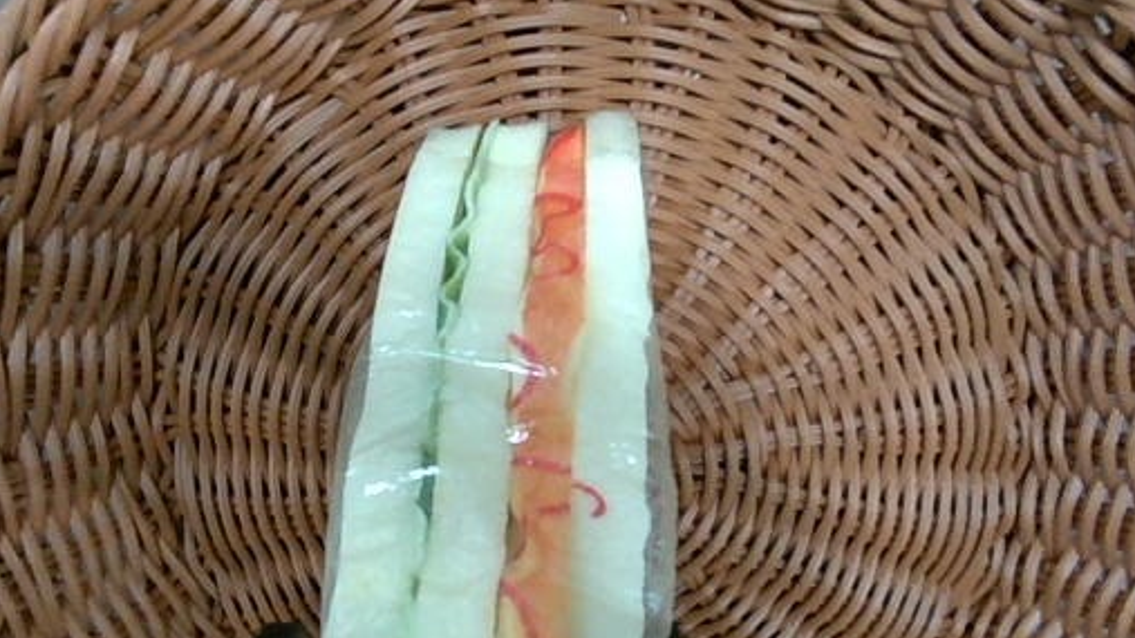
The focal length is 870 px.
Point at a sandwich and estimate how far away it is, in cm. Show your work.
Pixel: (491, 574)
Edges: (342, 495), (672, 539)
Size in the image = √((672 - 342)² + (539 - 495)²) = 333 px
Real size ≈ 5.3 cm
Distance from the camera = focal length × real size / size in the image = 870 × 5.3 / 333 = 13.8 cm
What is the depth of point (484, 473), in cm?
13.8
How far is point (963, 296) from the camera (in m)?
0.20
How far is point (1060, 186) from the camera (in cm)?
18.4
